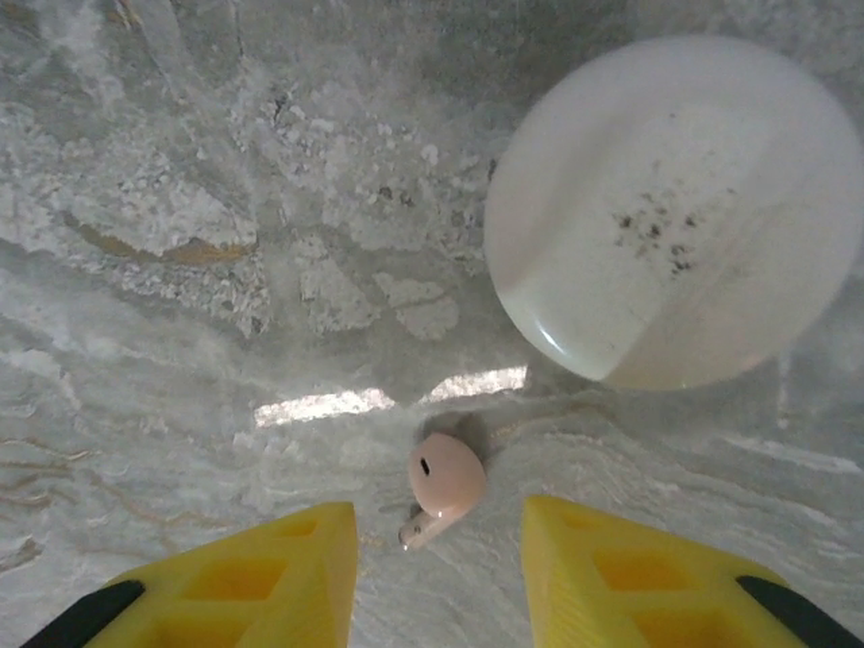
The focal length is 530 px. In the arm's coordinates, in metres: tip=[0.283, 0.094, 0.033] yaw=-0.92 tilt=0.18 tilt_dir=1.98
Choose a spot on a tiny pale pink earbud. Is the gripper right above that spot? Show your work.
Tiny pale pink earbud: pixel (446, 473)
Going straight down, the gripper lands at: (450, 478)
Offset right in the picture ≈ -0.001 m
Offset up in the picture ≈ 0.001 m
Picture right, in the arm's axes = (cos(yaw), sin(yaw)) = (cos(-0.92), sin(-0.92)) = (0.606, -0.796)
Picture up, in the arm's axes = (-sin(yaw), cos(yaw)) = (0.796, 0.606)
Move = offset right * picture right + offset up * picture up = -0.001 * (0.606, -0.796) + 0.001 * (0.796, 0.606) = (0.000, 0.001) m
Target = tip + move = (0.283, 0.094) + (0.000, 0.001) = (0.283, 0.095) m
Length of the move = sqrt(0.000^2 + 0.001^2) = 0.001 m
Lined up (within 0.02 m)? 0.001 < 0.02, so yes
